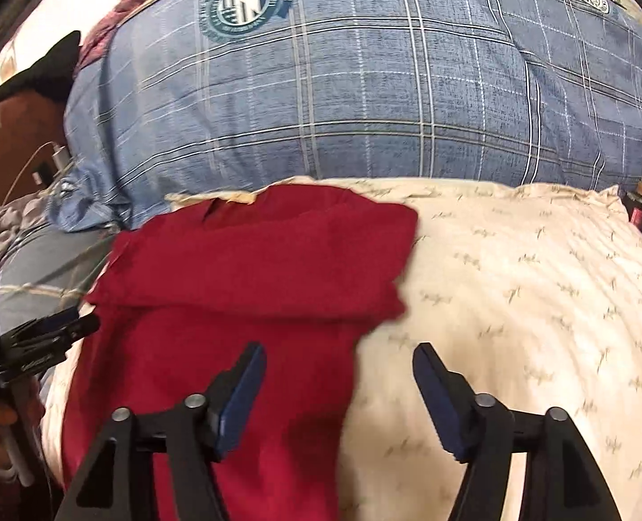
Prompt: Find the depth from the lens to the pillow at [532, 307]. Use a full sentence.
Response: The camera sees the pillow at [532, 307] at a depth of 177 millimeters.

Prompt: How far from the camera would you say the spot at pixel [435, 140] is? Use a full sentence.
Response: The spot at pixel [435, 140] is at a depth of 313 millimeters.

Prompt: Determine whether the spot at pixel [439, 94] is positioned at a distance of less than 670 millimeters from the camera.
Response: yep

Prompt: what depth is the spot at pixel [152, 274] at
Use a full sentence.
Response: The distance from the camera to the spot at pixel [152, 274] comes out to 270 millimeters.

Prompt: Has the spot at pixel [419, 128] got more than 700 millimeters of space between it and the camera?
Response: nope

